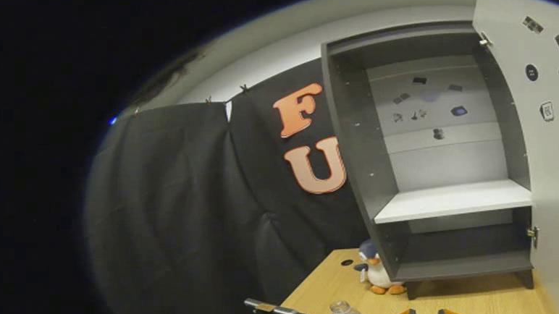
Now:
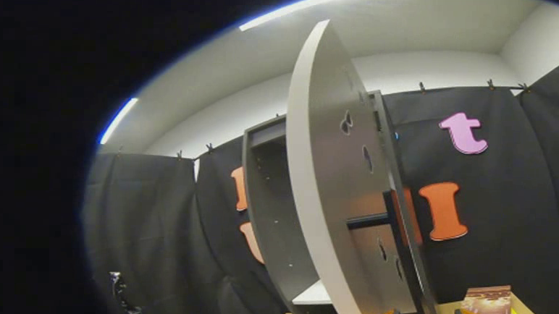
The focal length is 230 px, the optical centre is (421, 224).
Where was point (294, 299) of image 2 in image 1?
[376, 216]
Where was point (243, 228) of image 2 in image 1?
[289, 155]
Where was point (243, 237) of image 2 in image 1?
[288, 166]
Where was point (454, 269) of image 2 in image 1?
hidden
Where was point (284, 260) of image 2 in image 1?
[366, 168]
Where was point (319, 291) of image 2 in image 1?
[406, 208]
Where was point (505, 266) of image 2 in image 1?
out of view
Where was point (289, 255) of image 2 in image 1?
[368, 165]
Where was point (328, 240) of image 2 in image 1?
moved
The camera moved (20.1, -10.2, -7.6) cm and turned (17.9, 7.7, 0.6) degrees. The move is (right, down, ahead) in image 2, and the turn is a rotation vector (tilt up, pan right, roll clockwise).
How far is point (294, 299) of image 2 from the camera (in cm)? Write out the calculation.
Same point in image 1: (376, 216)
Lens distortion: too large to triangulate
Depth by eye ≈ 58.3 cm
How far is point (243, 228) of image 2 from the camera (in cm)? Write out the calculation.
Same point in image 1: (289, 155)
Lens distortion: too large to triangulate
Depth by eye ≈ 101.7 cm
